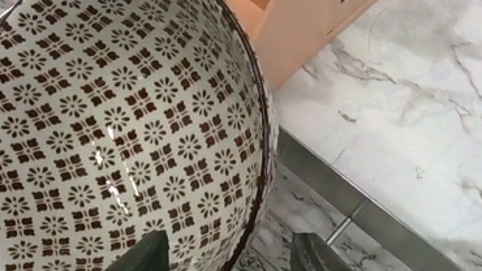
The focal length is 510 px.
Q1. If I add a logo on one half, which half keeps it off the part of the brown-patterned bowl at pixel (119, 123), right or left?
a. left
b. right
A1. b

Q2. If only the right half of the picture were kept, would the part of the brown-patterned bowl at pixel (119, 123) be cropped out?
a. yes
b. no
A2. a

